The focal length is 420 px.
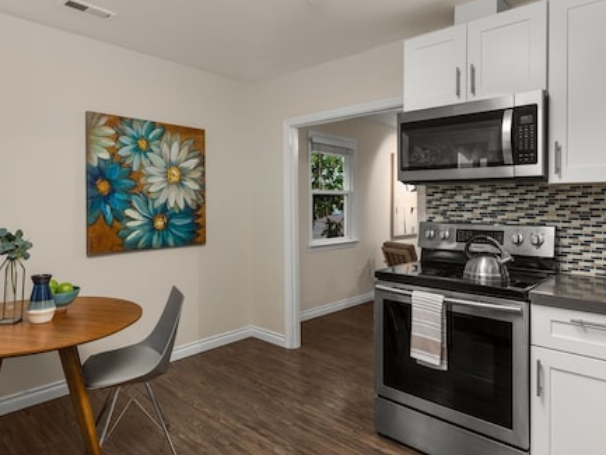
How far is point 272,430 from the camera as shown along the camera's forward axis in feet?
8.16

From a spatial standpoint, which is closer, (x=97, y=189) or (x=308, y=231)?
(x=97, y=189)

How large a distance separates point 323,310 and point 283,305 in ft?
3.81

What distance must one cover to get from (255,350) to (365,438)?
5.08 ft

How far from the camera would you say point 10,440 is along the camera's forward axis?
230 centimetres

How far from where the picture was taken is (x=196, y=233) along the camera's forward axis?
3592 millimetres

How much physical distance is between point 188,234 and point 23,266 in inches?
49.9

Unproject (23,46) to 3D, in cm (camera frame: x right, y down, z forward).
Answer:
(-176, -114, 250)

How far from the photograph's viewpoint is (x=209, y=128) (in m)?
3.68

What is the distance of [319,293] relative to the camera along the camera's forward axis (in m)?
4.90

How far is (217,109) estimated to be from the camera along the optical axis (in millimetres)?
3756

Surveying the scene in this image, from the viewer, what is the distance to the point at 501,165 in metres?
2.18

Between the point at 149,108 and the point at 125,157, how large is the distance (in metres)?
0.46

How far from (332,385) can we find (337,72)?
94.4 inches

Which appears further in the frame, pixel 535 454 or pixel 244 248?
pixel 244 248

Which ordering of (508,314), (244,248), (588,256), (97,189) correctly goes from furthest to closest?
1. (244,248)
2. (97,189)
3. (588,256)
4. (508,314)

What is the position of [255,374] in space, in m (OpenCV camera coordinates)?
(-0.37, 1.11, 3.27)

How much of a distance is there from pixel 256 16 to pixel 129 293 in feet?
7.13

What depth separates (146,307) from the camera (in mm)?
3290

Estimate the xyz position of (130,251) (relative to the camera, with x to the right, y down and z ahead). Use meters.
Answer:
(-1.31, 0.18, 3.15)

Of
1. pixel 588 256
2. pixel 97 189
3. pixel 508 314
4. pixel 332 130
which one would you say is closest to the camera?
pixel 508 314

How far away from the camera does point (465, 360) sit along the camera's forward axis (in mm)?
2093
